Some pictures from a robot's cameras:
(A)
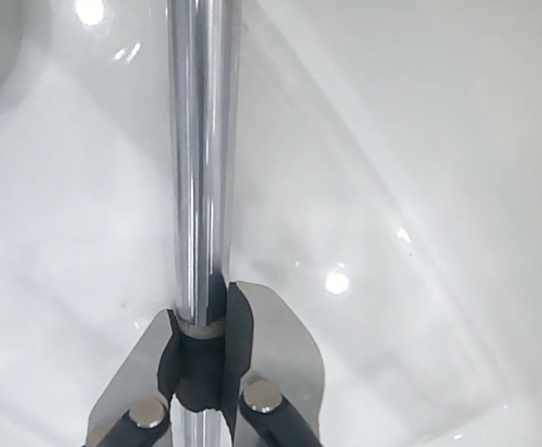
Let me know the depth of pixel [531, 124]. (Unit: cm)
Maybe 11.1 cm.
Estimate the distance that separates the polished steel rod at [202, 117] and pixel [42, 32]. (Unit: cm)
About 4.7 cm apart.
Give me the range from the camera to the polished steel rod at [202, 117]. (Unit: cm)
I'd estimate 9.0 cm.
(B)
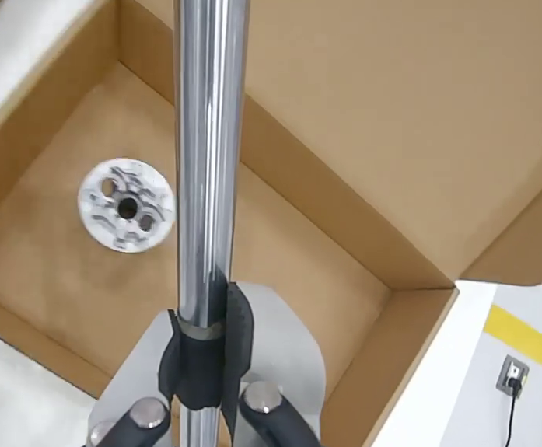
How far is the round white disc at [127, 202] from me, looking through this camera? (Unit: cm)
Roughly 22.5 cm from the viewpoint.
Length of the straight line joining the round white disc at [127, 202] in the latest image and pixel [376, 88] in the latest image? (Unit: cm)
Estimated: 17.5 cm.
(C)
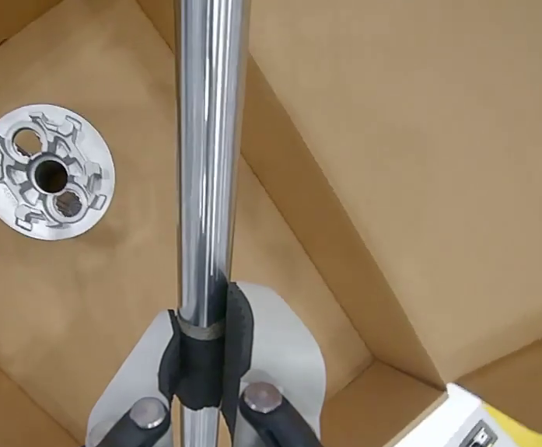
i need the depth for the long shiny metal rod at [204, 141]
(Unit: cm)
That's 9.3 cm.
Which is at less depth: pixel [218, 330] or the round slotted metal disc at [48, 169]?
Pixel [218, 330], by the look of it.
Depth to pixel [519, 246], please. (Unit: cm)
The camera is 19.2 cm from pixel [519, 246].
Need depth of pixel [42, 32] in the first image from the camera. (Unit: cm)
9.2 cm or so.
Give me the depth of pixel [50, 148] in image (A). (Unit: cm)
10.2 cm.
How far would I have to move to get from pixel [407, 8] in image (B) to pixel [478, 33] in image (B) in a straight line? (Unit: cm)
Best guess: 4.9 cm.
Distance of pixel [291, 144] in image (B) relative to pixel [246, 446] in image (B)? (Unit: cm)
About 21.8 cm.
